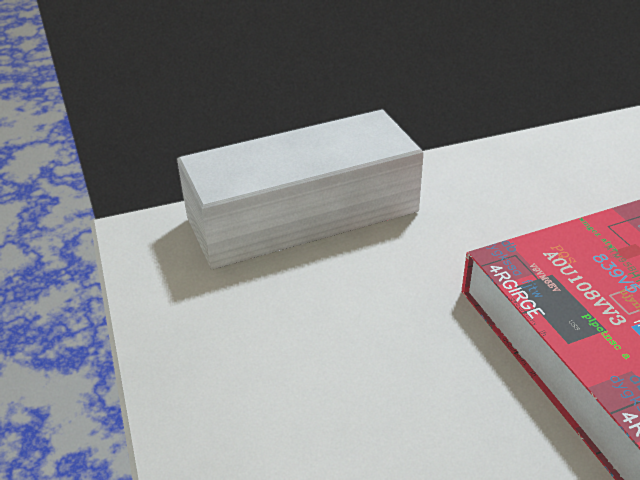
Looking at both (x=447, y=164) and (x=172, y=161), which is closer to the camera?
(x=447, y=164)

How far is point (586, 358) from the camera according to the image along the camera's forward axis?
0.798 feet

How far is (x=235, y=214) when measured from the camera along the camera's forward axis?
0.298 meters

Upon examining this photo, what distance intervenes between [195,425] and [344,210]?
0.113 metres

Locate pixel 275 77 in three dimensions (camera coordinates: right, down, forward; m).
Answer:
(-0.035, -0.129, 0.600)

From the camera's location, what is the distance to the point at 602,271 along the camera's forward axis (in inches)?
10.81

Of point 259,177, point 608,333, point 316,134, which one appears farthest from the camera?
point 316,134

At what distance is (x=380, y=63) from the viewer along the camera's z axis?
62.3 cm

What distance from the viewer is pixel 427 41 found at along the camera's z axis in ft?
2.049

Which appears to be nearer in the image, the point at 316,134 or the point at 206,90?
the point at 316,134

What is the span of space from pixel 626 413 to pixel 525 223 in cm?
12.0

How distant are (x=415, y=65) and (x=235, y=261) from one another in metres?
0.376

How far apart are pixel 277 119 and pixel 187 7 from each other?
0.397ft

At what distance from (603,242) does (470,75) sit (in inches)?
15.76

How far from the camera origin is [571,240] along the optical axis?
0.946 ft

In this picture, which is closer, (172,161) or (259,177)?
(259,177)

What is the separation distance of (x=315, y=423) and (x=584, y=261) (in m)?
0.115

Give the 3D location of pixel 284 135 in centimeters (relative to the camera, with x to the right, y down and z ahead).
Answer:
(-1.5, -4.5, 32.8)

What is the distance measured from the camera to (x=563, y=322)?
25.6 cm

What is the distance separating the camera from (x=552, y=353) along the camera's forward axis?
9.91 inches

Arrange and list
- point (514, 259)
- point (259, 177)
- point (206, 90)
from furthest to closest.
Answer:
point (206, 90), point (259, 177), point (514, 259)

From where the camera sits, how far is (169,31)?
1.802 feet

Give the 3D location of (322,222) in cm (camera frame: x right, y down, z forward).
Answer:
(0.1, -0.7, 31.9)
